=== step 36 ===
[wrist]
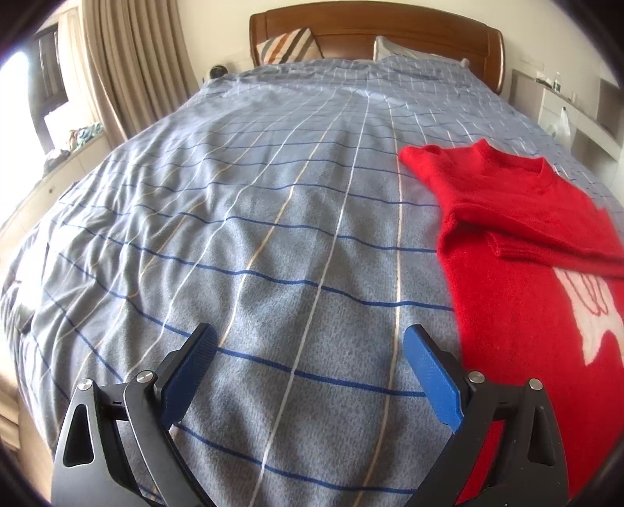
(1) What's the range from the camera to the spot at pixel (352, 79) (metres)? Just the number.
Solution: 0.775
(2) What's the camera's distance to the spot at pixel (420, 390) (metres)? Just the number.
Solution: 0.095
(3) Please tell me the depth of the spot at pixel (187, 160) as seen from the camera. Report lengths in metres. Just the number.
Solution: 0.297
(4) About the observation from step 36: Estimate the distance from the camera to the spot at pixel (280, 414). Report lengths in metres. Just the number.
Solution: 0.095
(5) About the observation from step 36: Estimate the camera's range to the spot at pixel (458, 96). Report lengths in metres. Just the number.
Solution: 0.634
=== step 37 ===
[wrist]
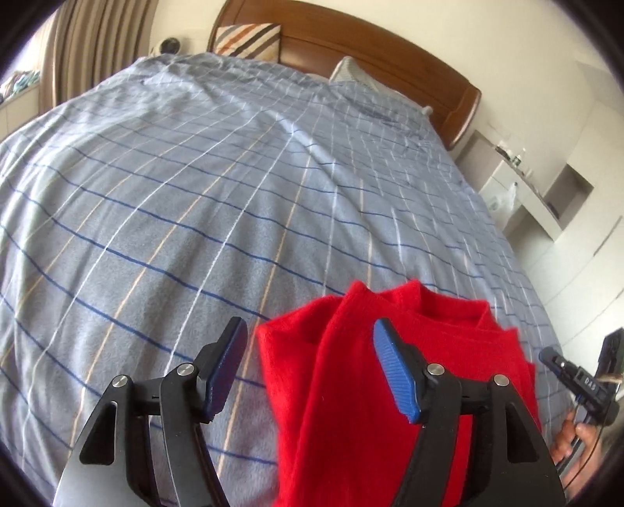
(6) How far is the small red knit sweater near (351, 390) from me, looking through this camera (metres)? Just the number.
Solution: 0.143
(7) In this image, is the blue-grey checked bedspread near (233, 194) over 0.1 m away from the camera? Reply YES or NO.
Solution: YES
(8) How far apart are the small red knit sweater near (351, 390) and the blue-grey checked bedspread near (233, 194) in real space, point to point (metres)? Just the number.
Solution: 0.223
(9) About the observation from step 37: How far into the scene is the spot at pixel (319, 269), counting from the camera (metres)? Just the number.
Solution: 0.229
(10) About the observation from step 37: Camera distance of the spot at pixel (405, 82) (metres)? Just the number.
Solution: 1.101
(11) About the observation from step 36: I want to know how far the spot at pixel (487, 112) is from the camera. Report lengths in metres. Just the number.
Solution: 0.501
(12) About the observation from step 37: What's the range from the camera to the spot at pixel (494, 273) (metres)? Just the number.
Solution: 0.370
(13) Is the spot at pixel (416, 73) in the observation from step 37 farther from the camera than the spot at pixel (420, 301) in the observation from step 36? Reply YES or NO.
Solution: YES
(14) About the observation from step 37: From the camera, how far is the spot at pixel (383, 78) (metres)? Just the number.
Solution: 1.103
